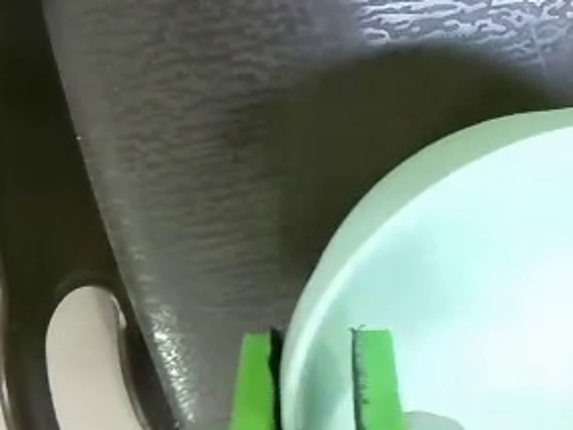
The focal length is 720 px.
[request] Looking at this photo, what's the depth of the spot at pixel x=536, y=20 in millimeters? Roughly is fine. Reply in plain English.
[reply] Relative to the camera, the spot at pixel x=536, y=20 sits at a depth of 157 mm.
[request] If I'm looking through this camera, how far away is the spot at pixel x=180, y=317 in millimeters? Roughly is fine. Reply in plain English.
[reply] Seen from the camera, the spot at pixel x=180, y=317 lies at a depth of 182 mm.
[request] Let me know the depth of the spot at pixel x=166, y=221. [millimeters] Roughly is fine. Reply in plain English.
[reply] Along the camera's viewing axis, the spot at pixel x=166, y=221 is 171 mm out.
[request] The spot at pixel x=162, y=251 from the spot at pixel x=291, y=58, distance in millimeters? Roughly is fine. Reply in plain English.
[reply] A straight line from the spot at pixel x=162, y=251 to the spot at pixel x=291, y=58 would be 56 mm long.
